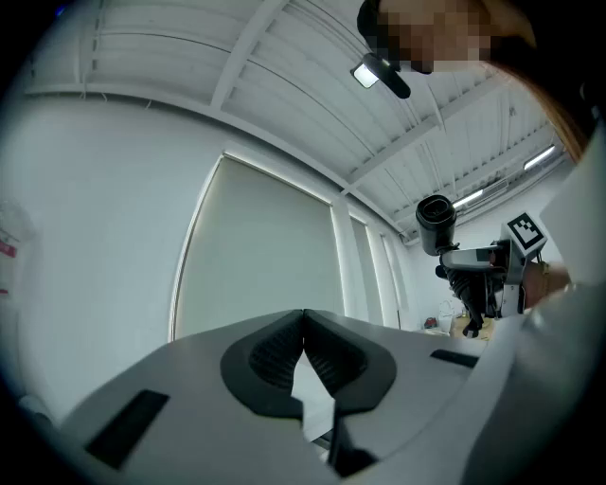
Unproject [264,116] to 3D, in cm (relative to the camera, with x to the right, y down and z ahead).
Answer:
(-43.3, -138.4, 124.7)

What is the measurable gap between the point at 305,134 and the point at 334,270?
1.749 meters

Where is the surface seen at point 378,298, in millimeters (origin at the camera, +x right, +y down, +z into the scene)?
(1304, 1011, 2248)

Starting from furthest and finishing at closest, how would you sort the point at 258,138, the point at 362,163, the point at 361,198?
the point at 361,198 → the point at 362,163 → the point at 258,138

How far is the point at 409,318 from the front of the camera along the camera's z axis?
251.8 centimetres

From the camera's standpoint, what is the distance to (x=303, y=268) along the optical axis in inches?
57.98

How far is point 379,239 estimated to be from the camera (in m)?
2.678

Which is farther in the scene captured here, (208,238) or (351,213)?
(351,213)

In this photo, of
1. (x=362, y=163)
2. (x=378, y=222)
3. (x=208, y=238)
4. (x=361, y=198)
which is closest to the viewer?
(x=208, y=238)

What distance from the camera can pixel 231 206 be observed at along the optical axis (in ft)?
3.962

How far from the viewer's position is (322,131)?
4.898 ft

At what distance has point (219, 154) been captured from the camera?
1.158 metres

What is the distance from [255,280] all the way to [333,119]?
1.926 metres

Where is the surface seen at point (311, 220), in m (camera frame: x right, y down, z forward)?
(0.105, -0.277, 1.845)

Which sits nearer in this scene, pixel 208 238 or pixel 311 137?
pixel 208 238

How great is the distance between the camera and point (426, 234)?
0.205 m

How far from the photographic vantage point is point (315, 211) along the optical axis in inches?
77.18

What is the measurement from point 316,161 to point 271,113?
2.591 ft

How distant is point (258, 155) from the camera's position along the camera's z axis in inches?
55.56

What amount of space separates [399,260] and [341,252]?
2.141 metres

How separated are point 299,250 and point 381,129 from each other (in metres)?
1.880

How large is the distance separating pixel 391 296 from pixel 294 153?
2741 mm
